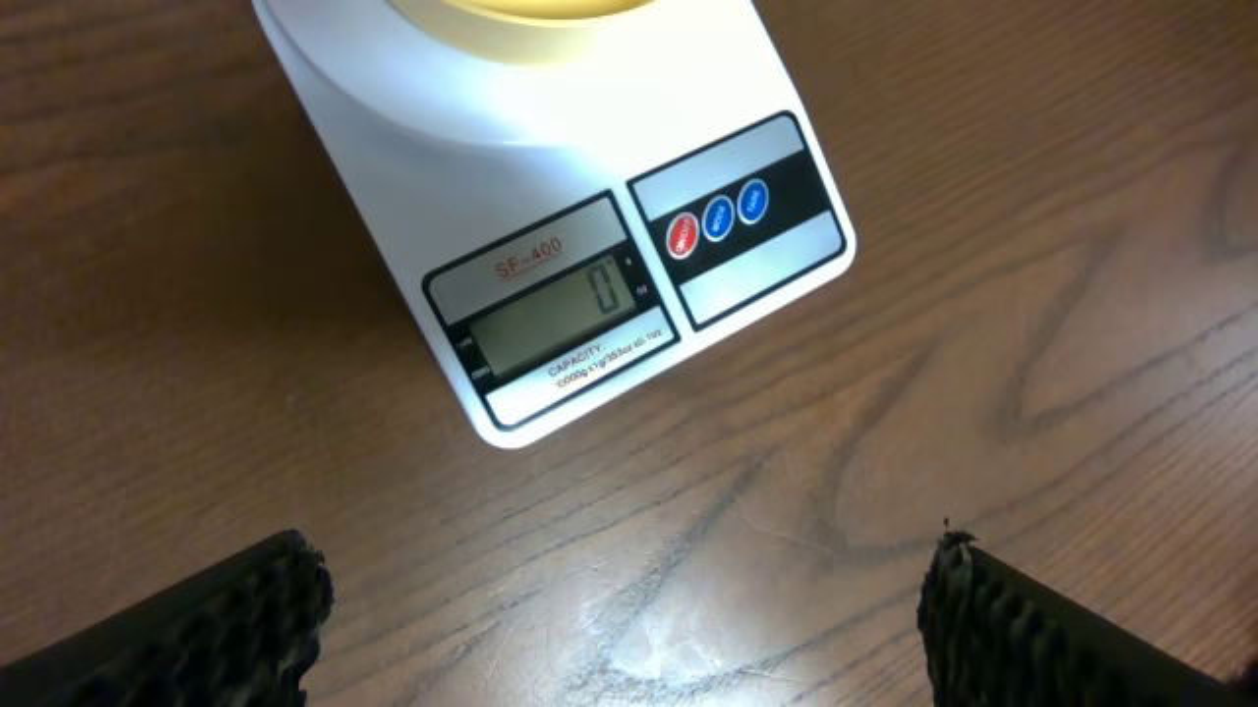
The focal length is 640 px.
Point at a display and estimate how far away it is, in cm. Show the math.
Location: (557, 315)
Edges: (483, 352), (624, 282)
Size in the image = √((624 - 483)² + (352 - 282)²) = 157 px
Physical size ≈ 5.1 cm
Distance from the camera = focal length × physical size / size in the image = 640 × 5.1 / 157 = 20.8 cm
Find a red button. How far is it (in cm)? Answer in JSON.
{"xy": [683, 228], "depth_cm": 21.6}
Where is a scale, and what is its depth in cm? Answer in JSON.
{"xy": [596, 195], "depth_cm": 20.7}
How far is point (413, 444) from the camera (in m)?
0.21
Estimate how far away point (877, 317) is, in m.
0.25
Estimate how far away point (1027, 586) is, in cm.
7.9
